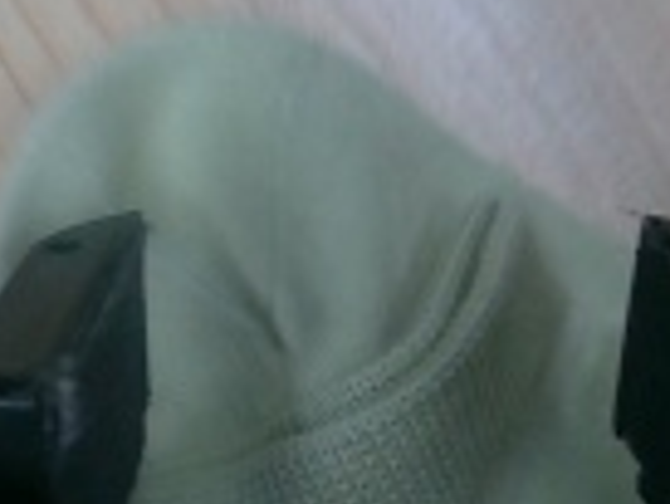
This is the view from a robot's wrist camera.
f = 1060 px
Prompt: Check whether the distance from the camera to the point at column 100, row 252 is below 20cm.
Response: yes

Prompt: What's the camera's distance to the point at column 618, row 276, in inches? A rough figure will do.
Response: 5in

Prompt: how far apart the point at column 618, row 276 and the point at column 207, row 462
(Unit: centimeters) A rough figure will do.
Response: 6cm

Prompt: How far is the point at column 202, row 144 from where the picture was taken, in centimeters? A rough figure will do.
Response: 12cm

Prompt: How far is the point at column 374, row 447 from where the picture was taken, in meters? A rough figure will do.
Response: 0.11m

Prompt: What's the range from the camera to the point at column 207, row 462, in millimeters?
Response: 98mm

